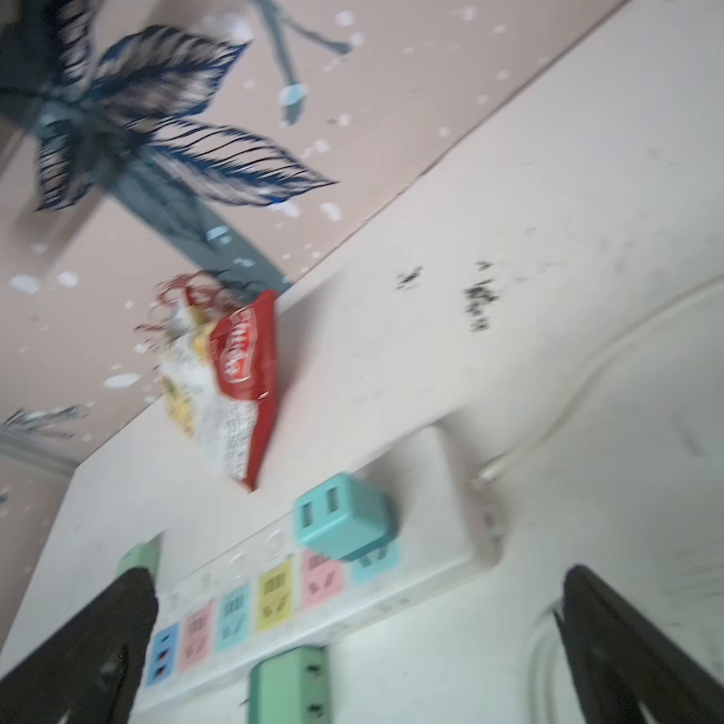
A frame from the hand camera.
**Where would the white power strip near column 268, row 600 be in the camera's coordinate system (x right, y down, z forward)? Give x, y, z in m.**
[-0.060, 0.156, 0.275]

